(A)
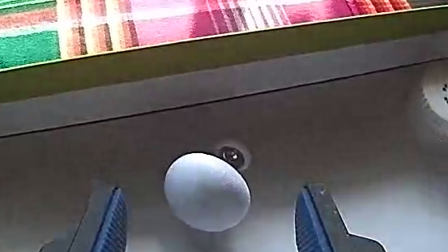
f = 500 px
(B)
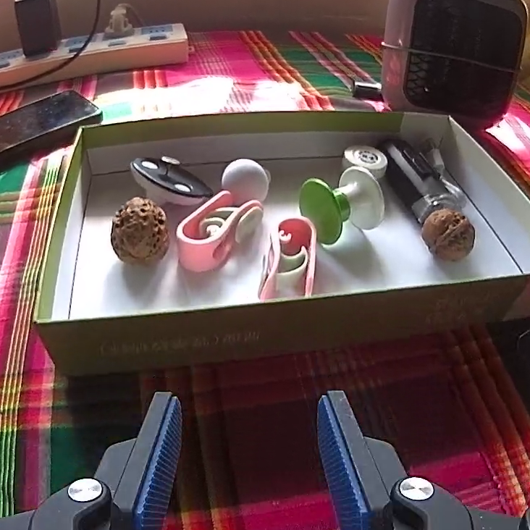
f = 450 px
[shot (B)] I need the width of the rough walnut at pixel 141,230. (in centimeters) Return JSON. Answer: {"estimate_cm": 2.7}
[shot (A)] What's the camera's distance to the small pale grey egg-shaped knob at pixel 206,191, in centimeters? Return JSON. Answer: {"estimate_cm": 13.6}
